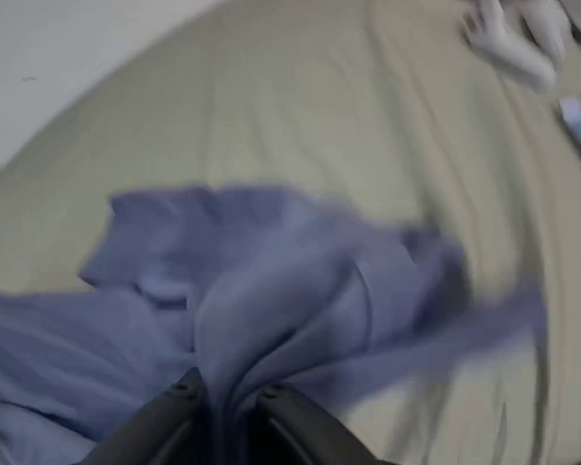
**Question:** What's the depth to the spot at pixel (354,206)? Give it in cm.
**Answer:** About 23.7 centimetres.

**Question:** Give me the direct distance from the spot at pixel (478,446) to the spot at pixel (354,206). Give it in cm.
**Answer:** Just about 17.3 centimetres.

**Question:** i need the depth for the spot at pixel (108,166)
Give it in cm.
**Answer:** The camera is 42.3 centimetres from the spot at pixel (108,166).

**Question:** What's the camera depth reading for the spot at pixel (55,235)? Give it in cm.
**Answer:** Looks like 37.4 centimetres.

**Question:** I want to know how far the spot at pixel (246,42) is from the camera. Give it in cm.
**Answer:** The camera is 50.9 centimetres from the spot at pixel (246,42).

**Question:** How much distance separates the camera from the spot at pixel (42,181)? Give it in cm.
**Answer:** Maybe 53.5 centimetres.

**Question:** Are the camera and the spot at pixel (411,156) separated by more than 17 centimetres? Return a boolean.
**Answer:** true

**Question:** What is the distance between the camera and the spot at pixel (478,446)? Give it in cm.
**Answer:** 12.9 centimetres.

